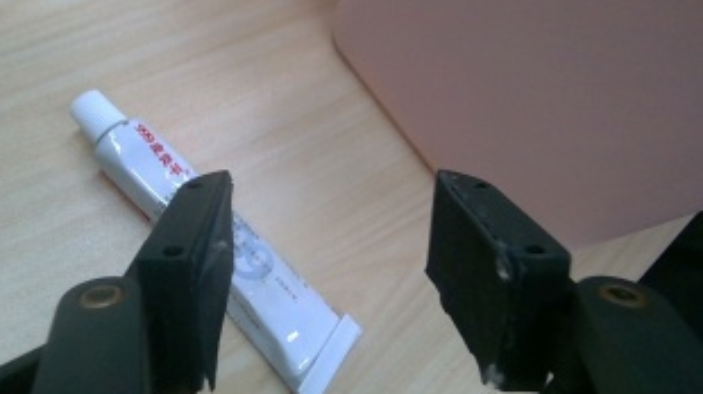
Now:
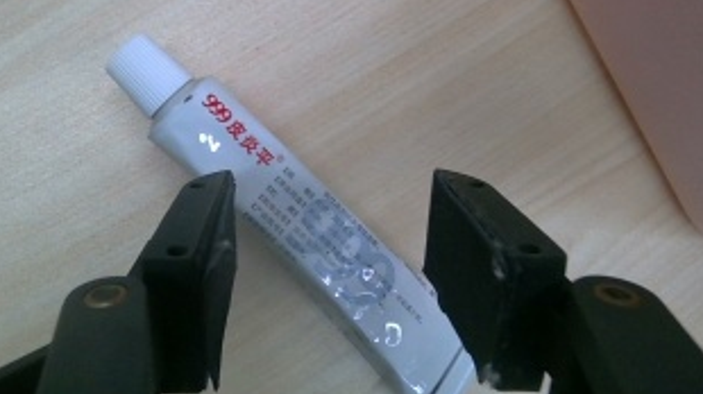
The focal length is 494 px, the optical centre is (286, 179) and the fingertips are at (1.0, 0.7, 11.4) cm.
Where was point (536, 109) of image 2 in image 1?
[371, 169]
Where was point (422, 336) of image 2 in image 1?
[300, 314]
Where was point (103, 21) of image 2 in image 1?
[68, 95]
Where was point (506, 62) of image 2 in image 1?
[346, 139]
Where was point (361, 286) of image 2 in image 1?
[246, 265]
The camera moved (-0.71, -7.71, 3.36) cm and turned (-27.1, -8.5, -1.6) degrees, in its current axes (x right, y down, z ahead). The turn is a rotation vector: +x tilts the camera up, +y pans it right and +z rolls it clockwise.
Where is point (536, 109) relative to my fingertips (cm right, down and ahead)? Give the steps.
Match in image 1: (371, 169)
Lens distortion: small
Without the rotation = (371, 169) rotated by (27.1, 8.5, 1.6) degrees = (472, -89)
Disparity in y = -89 - 109 = -198 px
Pixels from centre = -89 - 179 = -268 px
Depth = (focal length × move down - pixels from centre × move ahead) / disparity = (494 × (-7.71) - (-268) × 3.36) / (-198) = (-3808.74 - (-900.48)) / (-198) = -2908.26 / (-198) = 14.7 cm
Right of the camera = (x - centre x) × depth / focal length = (536 - 286) × 14.7 / 494 = 7.4 cm
Down from the camera = (y - centre y) × depth / focal length = (109 - 179) × 14.7 / 494 = -2.1 cm
Offset = (right, down, depth) - fingertips = (7.4, -2.1, 14.7) - (1.0, 0.7, 11.4) = (6.4, -2.8, 3.3) cm
Is that point where the fingertips would close? no
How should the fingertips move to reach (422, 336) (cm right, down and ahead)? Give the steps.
Match in image 1: (300, 314)
Lens distortion: small
Without the rotation = (300, 314) rotated by (27.1, 8.5, 1.6) degrees = (374, 77)
Disparity in y = 77 - 336 = -259 px
Pixels from centre = 77 - 179 = -102 px
Depth = (focal length × move down - pixels from centre × move ahead) / disparity = (494 × (-7.71) - (-102) × 3.36) / (-259) = (-3808.74 - (-342.72)) / (-259) = -3466.02 / (-259) = 13.4 cm
Right of the camera = (x - centre x) × depth / focal length = (422 - 286) × 13.4 / 494 = 3.7 cm
Down from the camera = (y - centre y) × depth / focal length = (336 - 179) × 13.4 / 494 = 4.3 cm
Offset = (right, down, depth) - fingertips = (3.7, 4.3, 13.4) - (1.0, 0.7, 11.4) = (2.7, 3.6, 2.0) cm
Is that point where the fingertips would close? no
